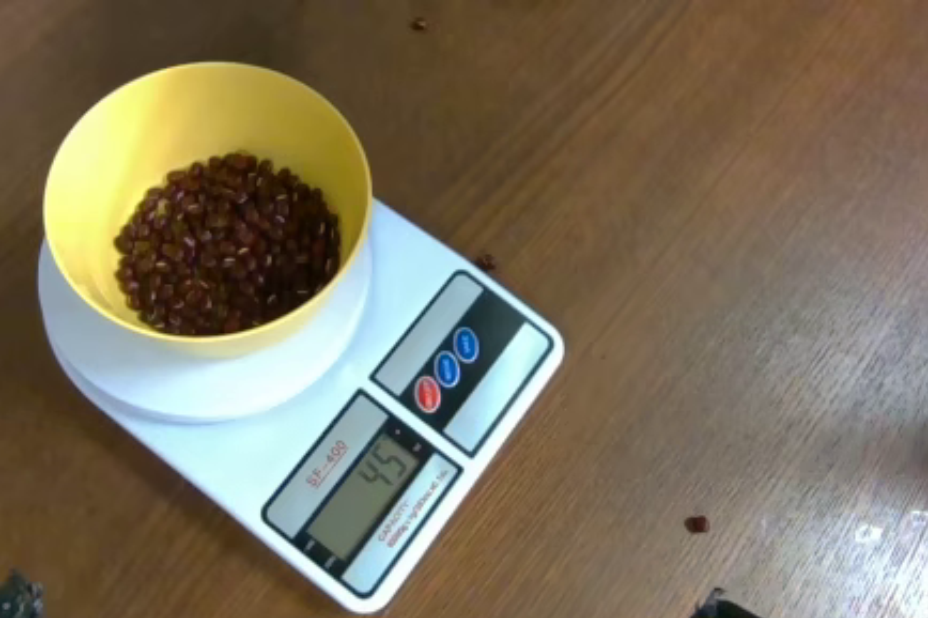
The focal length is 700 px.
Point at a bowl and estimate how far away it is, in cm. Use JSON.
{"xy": [217, 107], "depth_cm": 28.7}
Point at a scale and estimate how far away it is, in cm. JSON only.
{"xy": [336, 430], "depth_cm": 29.1}
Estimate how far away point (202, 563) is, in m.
0.29
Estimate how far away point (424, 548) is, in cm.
28.4
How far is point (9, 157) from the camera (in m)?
0.36
